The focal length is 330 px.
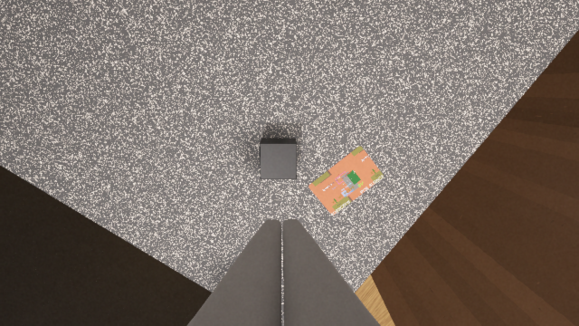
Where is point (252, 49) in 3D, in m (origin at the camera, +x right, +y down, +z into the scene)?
(-0.044, -0.135, 0.393)

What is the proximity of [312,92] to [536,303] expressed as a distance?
20.77 inches

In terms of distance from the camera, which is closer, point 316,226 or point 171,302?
point 316,226

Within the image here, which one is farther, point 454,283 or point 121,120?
point 454,283

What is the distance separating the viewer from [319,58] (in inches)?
15.66

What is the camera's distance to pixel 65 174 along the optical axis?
16.58 inches

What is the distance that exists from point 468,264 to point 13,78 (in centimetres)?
86.1

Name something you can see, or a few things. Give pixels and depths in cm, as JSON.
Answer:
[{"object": "block", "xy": [278, 158], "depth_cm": 38.0}, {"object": "card", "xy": [346, 180], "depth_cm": 43.2}]

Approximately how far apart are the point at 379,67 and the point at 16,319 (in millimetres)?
711

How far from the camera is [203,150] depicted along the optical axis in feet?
1.375

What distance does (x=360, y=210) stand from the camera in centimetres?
44.3

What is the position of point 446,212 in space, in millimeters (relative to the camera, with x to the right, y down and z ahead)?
(426, 134, 895)

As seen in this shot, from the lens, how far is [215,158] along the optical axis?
0.422 m

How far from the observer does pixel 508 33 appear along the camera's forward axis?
397 mm

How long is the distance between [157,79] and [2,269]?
0.536 meters

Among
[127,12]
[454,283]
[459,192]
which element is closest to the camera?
[127,12]

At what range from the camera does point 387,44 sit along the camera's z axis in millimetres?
396

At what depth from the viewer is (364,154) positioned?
0.425m
